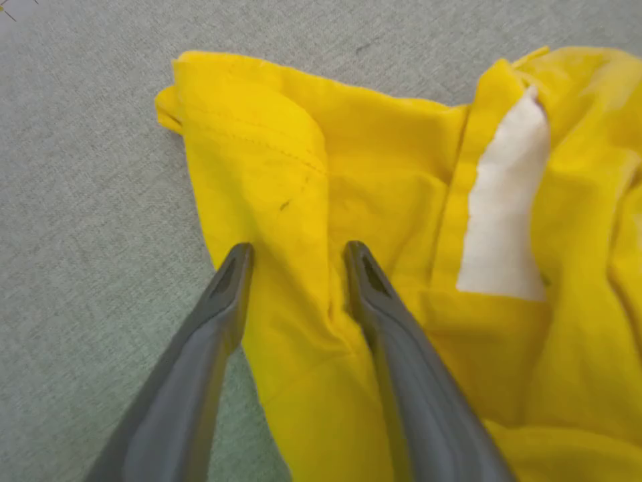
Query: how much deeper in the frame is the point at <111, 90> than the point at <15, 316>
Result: That's about 2.3 cm.
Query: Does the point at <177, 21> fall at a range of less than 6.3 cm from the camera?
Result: No
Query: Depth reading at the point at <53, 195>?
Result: 11.6 cm.
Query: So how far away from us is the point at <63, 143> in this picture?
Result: It's about 12.2 cm away.
